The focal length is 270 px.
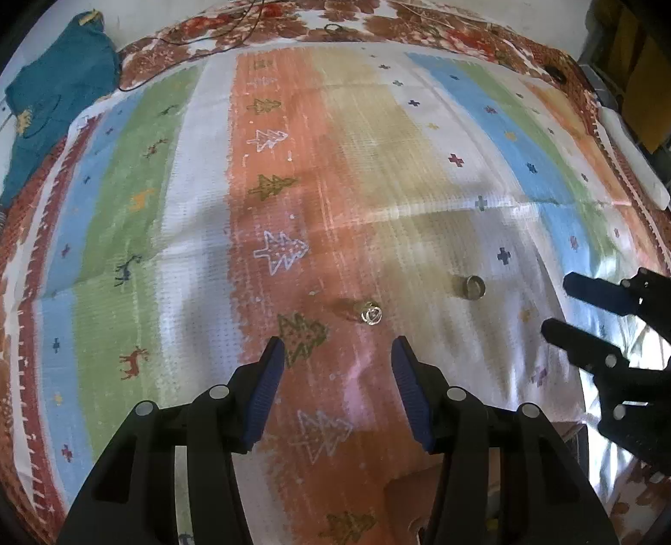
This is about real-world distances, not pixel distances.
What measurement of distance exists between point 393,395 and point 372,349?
1.44 inches

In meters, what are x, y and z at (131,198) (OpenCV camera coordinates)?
(-0.216, -0.080, 0.211)

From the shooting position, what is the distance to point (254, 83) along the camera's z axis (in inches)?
11.35

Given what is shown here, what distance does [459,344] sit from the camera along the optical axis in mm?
181

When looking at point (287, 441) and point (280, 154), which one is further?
point (280, 154)

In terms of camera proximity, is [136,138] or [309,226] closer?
[309,226]

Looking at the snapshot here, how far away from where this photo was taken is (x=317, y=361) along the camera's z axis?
0.171 meters

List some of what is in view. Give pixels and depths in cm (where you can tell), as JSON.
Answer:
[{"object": "striped cloth", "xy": [195, 210], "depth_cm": 20.7}, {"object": "plain band ring", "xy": [473, 288]}, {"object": "teal garment", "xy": [53, 99]}, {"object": "gold ornate ring", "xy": [372, 314]}]

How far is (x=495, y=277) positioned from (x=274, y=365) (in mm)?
194

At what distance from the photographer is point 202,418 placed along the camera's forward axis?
0.204 ft

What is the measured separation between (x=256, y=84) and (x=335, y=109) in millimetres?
130

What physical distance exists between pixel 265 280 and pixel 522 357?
22.2cm

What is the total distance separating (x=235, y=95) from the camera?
275 mm

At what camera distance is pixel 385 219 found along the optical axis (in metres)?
0.215

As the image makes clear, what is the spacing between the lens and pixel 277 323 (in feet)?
0.588

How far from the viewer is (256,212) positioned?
0.211 m

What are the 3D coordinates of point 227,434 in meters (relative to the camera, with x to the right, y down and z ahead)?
(-0.032, 0.047, 0.061)

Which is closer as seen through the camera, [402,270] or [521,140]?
[402,270]
